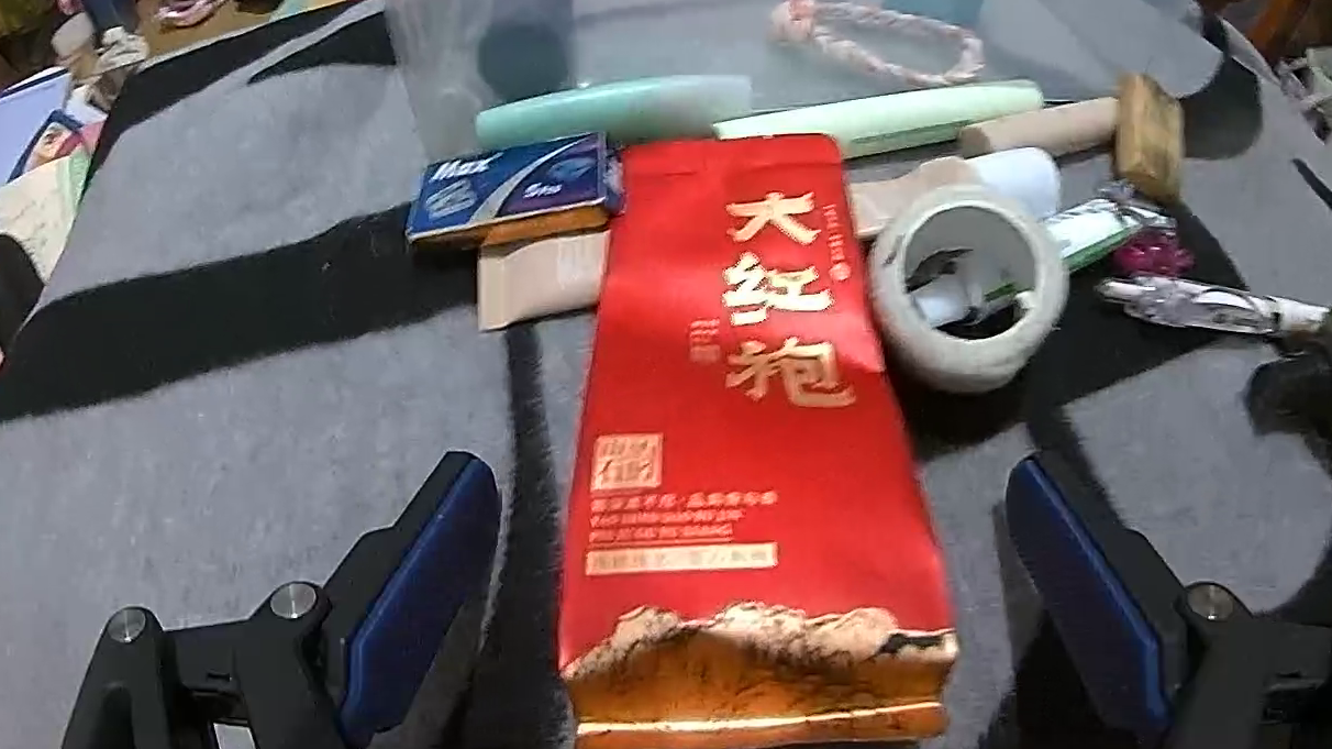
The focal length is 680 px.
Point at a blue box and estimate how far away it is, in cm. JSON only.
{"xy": [518, 193], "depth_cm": 14.5}
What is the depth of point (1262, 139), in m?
0.231
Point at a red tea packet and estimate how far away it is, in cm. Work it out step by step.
Position in the image: (754, 434)
Endpoints: (576, 454), (907, 436)
Span in the image = sqrt((907 - 576)**2 + (454 - 436)**2) = 331 px
Physical span ~ 5.4 cm
Distance = focal length * physical span / span in the image = 680 * 5.4 / 331 = 11.1 cm
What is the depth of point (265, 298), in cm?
13.4
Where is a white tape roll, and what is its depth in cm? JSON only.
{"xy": [974, 292], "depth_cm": 14.0}
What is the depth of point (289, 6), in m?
0.381
